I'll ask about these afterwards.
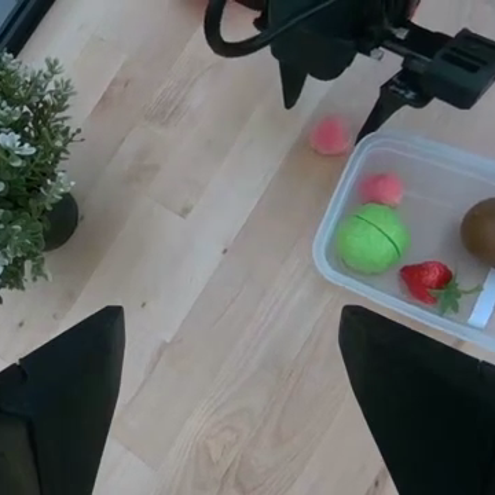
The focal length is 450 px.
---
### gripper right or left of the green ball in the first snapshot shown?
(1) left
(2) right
1

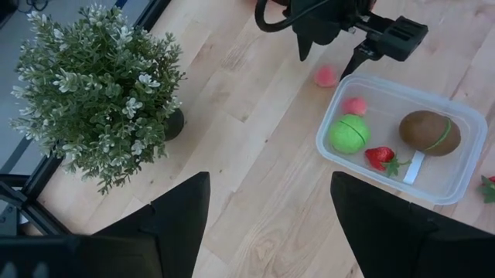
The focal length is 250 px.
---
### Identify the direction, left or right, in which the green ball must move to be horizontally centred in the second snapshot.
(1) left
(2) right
1

